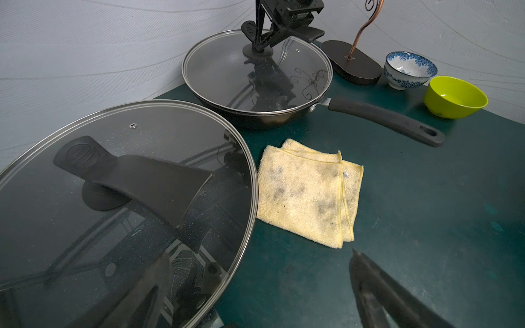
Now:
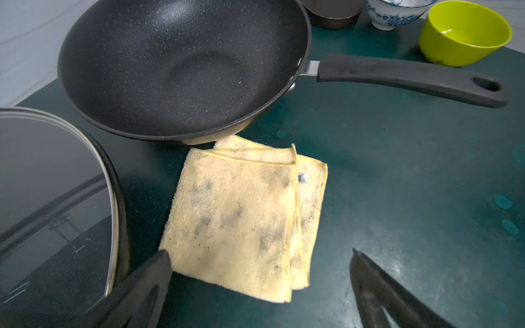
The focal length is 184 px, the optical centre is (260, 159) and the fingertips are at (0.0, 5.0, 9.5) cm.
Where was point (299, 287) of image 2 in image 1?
[347, 239]
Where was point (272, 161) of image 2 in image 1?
[324, 161]
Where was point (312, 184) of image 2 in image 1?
[352, 179]
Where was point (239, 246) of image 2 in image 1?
[304, 209]
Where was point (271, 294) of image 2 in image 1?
[329, 239]
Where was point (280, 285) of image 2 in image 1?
[336, 234]
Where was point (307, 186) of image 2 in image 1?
[348, 180]
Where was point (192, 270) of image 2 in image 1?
[274, 218]
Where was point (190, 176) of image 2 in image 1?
[268, 162]
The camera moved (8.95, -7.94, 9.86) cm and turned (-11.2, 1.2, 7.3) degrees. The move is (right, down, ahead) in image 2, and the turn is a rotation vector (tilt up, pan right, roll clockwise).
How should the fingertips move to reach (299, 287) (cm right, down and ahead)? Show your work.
Same point in image 1: (347, 239)
Lens distortion: small
With the camera's turn undone = (347, 239) rotated by (11.2, -1.2, -7.3) degrees = (344, 188)
Shift in y = 188 - 287 = -99 px
Pixels from centre = 188 - 159 = 29 px
Depth = (focal length * move down - pixels from centre * move ahead) / shift = (184 * (-7.94) - 29 * 9.86) / (-99) = (-1460.96 - 285.94) / (-99) = -1746.9 / (-99) = 17.6 cm
Right of the camera: about 3.8 cm
Down from the camera: about 11.5 cm
Offset = (right, down, depth) - fingertips = (3.8, 11.5, 17.6) - (0.0, 5.0, 9.5) = (3.8, 6.5, 8.1) cm
Between the fingers? no
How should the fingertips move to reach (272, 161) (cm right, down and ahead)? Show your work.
Same point in image 1: (324, 161)
Lens distortion: small
With the camera's turn undone = (324, 161) rotated by (11.2, -1.2, -7.3) degrees = (318, 117)
Shift in x = 318 - 272 = 46 px
Pixels from centre = 318 - 260 = 58 px
Depth = (focal length * move right - pixels from centre * move ahead) / shift = (184 * 8.95 - 58 * 9.86) / 46 = (1646.8 - 571.88) / 46 = 1074.92 / 46 = 23.4 cm
Right of the camera = (x - centre x) * depth / focal length = (272 - 260) * 23.4 / 184 = 1.5 cm
Down from the camera = (y - centre y) * depth / focal length = (161 - 159) * 23.4 / 184 = 0.3 cm
Offset = (right, down, depth) - fingertips = (1.5, 0.3, 23.4) - (0.0, 5.0, 9.5) = (1.5, -4.7, 13.9) cm
Between the fingers? no
